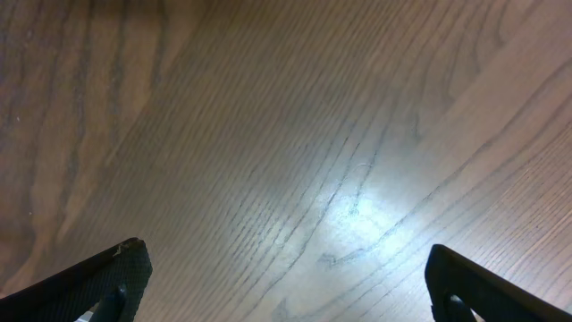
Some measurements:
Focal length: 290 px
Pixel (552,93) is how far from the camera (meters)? 0.219
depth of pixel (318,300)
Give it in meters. 0.259
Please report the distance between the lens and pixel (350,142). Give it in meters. 0.216
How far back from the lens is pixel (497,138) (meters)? 0.226
